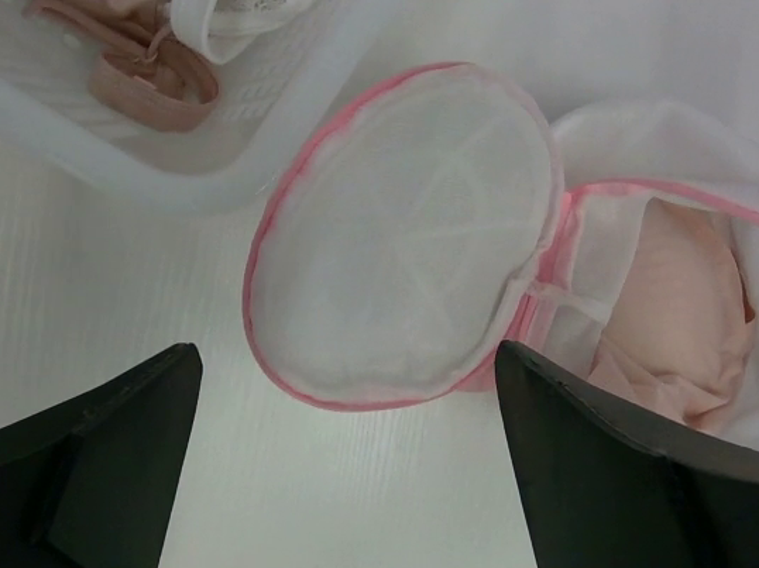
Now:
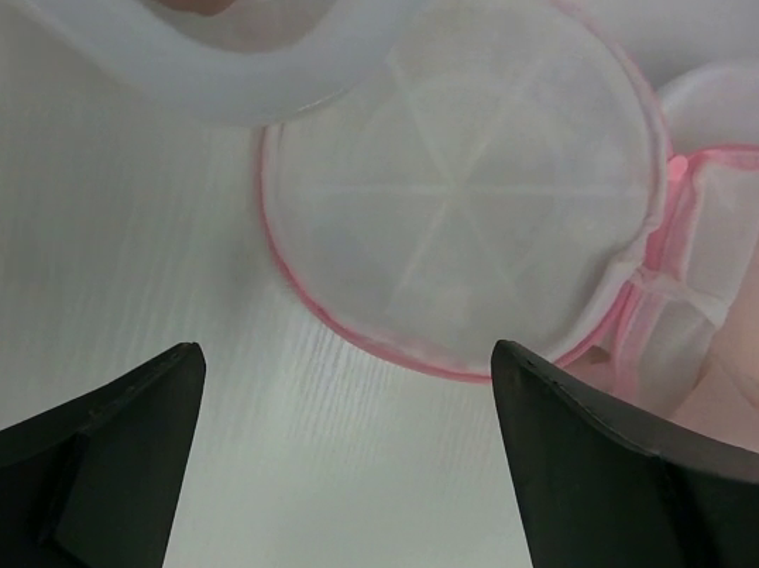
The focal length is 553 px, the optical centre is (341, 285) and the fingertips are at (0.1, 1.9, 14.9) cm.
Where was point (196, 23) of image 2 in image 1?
[177, 140]
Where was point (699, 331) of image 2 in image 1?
[588, 328]
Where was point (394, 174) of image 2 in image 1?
[353, 234]
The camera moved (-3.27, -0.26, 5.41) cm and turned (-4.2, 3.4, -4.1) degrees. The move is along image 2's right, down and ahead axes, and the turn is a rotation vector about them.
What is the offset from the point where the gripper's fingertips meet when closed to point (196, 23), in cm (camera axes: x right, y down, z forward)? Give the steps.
In image 1: (177, 140)
Lens distortion: small
Corrected for the turn = (177, 140) rotated by (4.2, -3.4, 4.1) degrees = (149, 79)
Shift in y = 79 - 23 = 56 px
Pixels from centre = 79 - 285 = -206 px
Depth = (focal length * move down - pixels from centre * move ahead) / shift = (553 * (-0.26) - (-206) * 5.41) / 56 = (-143.78 - (-1114.46)) / 56 = 970.68 / 56 = 17.3 cm
Right of the camera: about -4.5 cm
Down from the camera: about -8.3 cm
Offset = (right, down, depth) - fingertips = (-4.5, -8.3, 17.3) - (0.1, 1.9, 14.9) = (-4.6, -10.2, 2.4) cm
Would closing now pinch that exact spot? no
